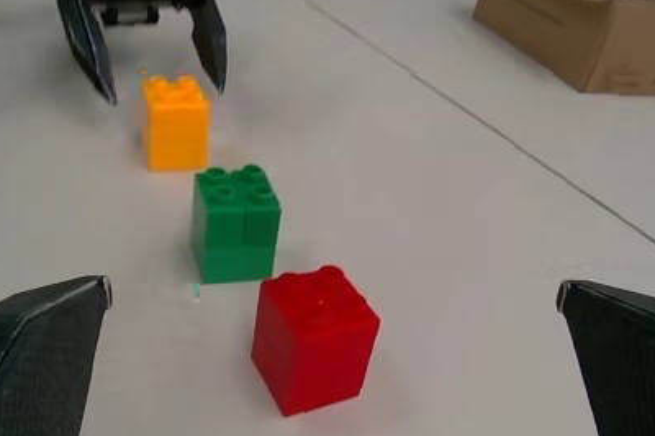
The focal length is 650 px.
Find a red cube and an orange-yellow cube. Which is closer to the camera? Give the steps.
Red cube: pixel (316, 327), depth ≈ 20.3 cm
Orange-yellow cube: pixel (176, 102), depth ≈ 31.9 cm
Comparison: 20.3 < 31.9
Answer: red cube
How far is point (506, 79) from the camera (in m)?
0.53
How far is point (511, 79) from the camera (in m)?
0.54
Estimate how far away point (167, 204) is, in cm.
31.0
